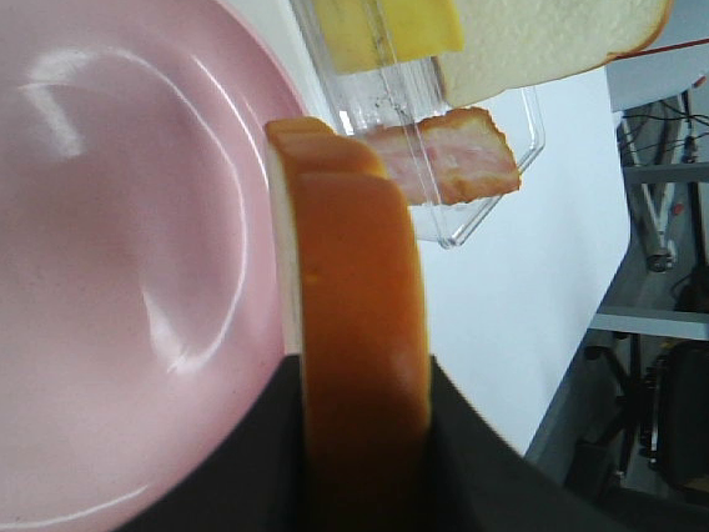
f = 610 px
(1) Quick one: pixel 207,202 nearer the lens than pixel 630,60?
Solution: Yes.
(2) Depth of pixel 647,61 from the viewer, in metres? No need to be exact. Just the number.
Solution: 1.64
(3) how far away is pixel 5,365 from the camera in this shot
(in metres) No need to be exact. Just the number.
Solution: 0.20
(4) What distance separates pixel 647,61 from pixel 582,483, in metres? No need to be exact. Just the number.
Solution: 1.43
(5) How far do you reckon pixel 207,202 is from pixel 630,60, in metres? No need to be exact. Just the number.
Solution: 1.72
(6) What depth does the camera see pixel 582,483 at, in metres? No need to be exact. Just the number.
Solution: 0.55
